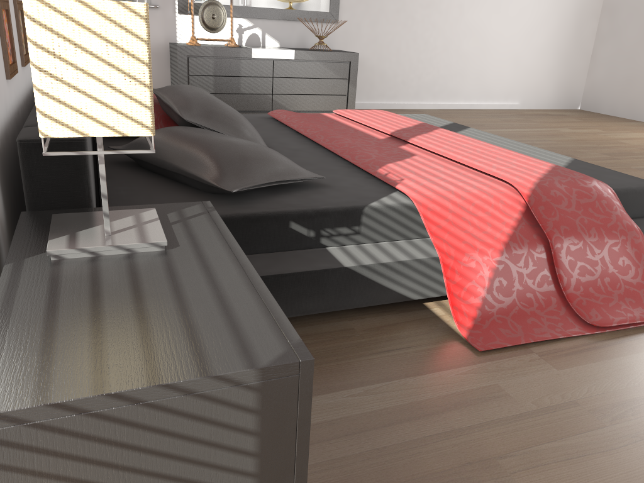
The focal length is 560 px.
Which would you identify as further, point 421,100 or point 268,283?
point 421,100

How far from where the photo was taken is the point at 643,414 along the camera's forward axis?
1.34m

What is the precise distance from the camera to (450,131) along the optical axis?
2.82m

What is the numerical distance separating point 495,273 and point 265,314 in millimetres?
1099

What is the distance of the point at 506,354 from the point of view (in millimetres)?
1556

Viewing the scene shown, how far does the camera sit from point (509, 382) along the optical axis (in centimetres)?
143

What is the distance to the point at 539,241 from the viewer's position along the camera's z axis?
1.82 metres

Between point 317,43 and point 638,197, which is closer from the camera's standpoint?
point 638,197

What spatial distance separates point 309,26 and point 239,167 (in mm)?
4366

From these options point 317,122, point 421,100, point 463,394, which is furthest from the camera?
point 421,100

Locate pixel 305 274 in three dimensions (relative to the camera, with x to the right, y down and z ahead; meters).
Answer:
(-0.05, 0.09, 1.55)

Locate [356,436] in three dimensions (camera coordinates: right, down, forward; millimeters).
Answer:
(74, 423, 1208)

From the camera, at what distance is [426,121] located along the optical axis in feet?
11.4

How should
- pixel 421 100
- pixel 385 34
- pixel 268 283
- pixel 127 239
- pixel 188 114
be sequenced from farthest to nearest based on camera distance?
1. pixel 421 100
2. pixel 385 34
3. pixel 188 114
4. pixel 268 283
5. pixel 127 239

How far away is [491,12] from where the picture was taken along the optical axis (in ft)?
20.7

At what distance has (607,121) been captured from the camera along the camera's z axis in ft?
20.8

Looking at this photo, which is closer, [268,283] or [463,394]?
[463,394]

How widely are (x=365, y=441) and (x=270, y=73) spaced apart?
439 cm

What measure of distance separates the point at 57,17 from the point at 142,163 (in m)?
1.14

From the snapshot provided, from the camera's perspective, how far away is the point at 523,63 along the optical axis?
6714mm

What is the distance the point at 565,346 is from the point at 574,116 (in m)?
5.77

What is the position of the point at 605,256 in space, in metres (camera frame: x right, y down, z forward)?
(0.95, 0.05, 1.86)

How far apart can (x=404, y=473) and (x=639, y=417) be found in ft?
2.06
